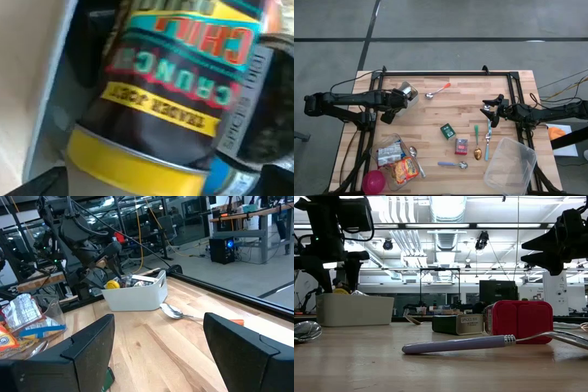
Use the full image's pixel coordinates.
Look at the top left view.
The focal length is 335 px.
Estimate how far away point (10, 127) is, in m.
0.179
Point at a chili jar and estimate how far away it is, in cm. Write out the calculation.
Pixel: (188, 55)
Edge pixels: (113, 27), (241, 74)
Span in pixels = √((241 − 113)² + (74 − 27)²) = 136 px
Physical span ≈ 4.7 cm
Distance = focal length × physical span ÷ span in pixels = 335 × 4.7 ÷ 136 = 11.6 cm
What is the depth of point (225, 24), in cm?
10.8
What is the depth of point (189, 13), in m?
0.105
